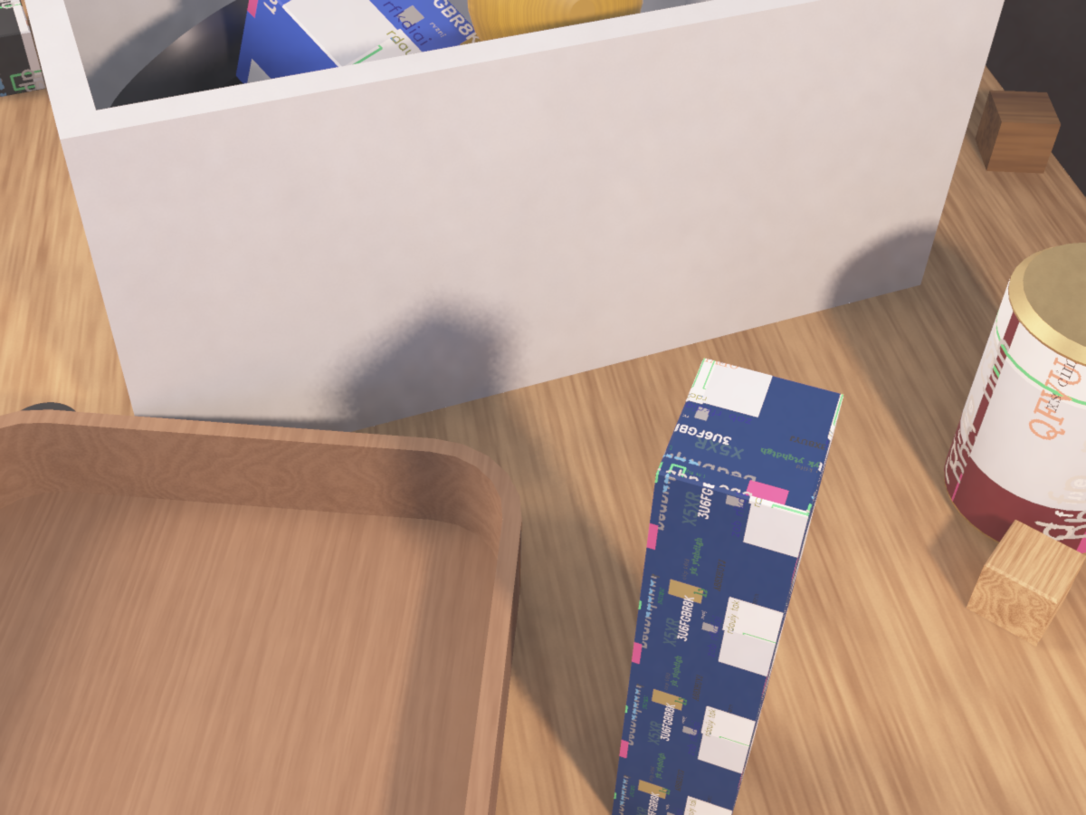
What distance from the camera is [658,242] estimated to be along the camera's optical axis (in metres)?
0.577

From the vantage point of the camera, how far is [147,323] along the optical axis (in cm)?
50.4

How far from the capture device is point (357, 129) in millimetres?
481

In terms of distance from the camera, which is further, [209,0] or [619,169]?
[209,0]

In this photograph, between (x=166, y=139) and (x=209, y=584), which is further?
(x=209, y=584)

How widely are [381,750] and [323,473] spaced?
116mm

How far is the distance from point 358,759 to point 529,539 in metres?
0.119

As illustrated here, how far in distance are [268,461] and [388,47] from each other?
18.2cm

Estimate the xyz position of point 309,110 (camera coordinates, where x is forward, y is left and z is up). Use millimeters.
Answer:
(469, 82, 104)

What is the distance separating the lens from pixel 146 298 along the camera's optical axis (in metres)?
0.496

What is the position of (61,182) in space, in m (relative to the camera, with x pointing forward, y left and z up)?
(0.708, 0.256, 0.119)

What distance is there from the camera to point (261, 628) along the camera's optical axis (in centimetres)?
50.6

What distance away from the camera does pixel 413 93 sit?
0.480 meters

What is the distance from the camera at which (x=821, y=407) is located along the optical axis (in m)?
0.352

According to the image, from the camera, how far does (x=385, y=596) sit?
1.701ft

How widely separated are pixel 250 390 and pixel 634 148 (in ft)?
0.607

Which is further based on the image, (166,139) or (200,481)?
(200,481)
